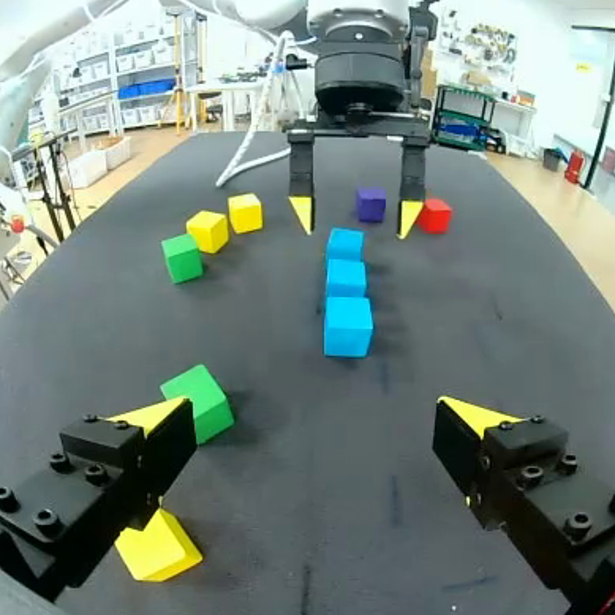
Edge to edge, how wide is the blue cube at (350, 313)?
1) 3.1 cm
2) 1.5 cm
1
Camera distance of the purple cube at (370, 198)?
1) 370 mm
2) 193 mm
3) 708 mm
1
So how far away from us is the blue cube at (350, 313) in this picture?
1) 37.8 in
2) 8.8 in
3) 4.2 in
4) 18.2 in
2
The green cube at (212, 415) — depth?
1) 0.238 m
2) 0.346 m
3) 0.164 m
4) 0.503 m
3
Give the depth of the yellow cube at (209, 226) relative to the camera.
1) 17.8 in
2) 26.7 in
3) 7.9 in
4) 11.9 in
4
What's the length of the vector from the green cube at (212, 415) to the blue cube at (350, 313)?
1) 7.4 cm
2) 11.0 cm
2
